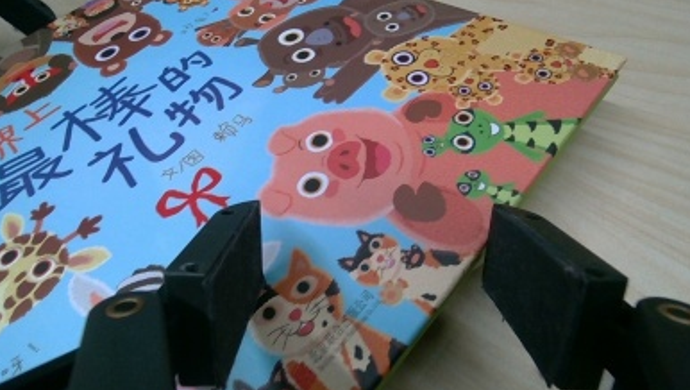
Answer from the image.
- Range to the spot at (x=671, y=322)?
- 5.8 cm
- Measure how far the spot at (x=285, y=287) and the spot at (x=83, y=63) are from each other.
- 16.7 cm
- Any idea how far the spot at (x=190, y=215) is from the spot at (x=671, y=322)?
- 10.7 cm
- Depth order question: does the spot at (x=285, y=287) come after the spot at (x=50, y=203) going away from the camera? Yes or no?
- No
